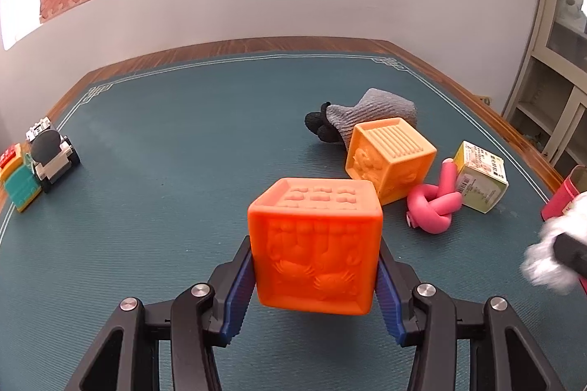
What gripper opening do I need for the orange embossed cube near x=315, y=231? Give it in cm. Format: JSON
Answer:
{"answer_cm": 5.1}
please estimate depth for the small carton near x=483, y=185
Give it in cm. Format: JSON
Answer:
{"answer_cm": 19.9}
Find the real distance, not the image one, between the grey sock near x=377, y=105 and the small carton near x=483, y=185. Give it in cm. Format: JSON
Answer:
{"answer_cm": 12.8}
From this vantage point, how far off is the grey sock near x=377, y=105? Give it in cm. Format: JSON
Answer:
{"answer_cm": 23.3}
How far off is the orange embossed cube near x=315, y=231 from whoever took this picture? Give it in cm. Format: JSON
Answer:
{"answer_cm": 9.6}
